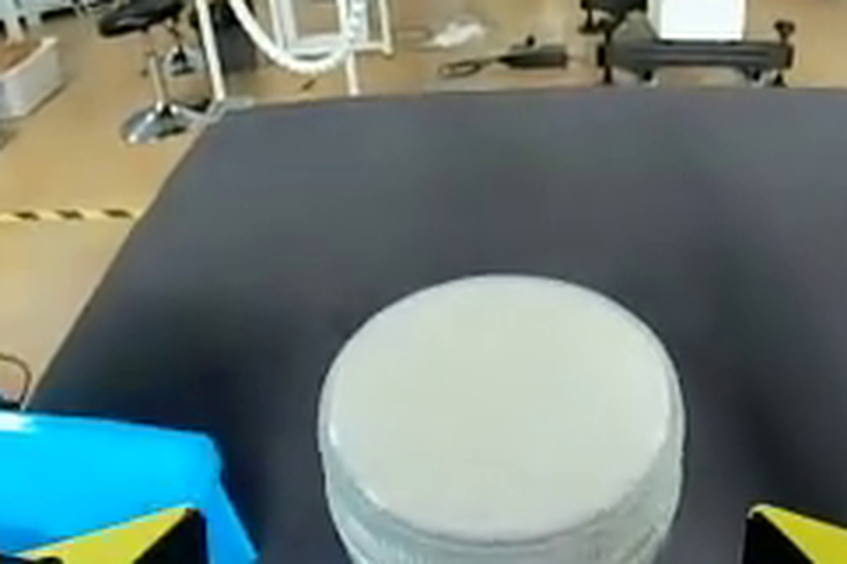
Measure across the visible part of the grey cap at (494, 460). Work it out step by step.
Real size ≈ 3.6 cm
Opposite edges: (323, 460), (680, 460)
Size in the image = 680 − 323 = 357 px
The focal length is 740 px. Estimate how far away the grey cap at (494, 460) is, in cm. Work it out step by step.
Distance from the camera = focal length × real size / size in the image = 740 × 3.6 / 357 = 7.5 cm
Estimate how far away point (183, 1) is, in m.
2.17
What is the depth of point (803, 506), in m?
0.28
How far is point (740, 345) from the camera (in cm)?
36.1
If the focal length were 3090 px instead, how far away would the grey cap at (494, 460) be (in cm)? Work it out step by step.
Distance from the camera = focal length × real size / size in the image = 3090 × 3.6 / 357 = 31.2 cm
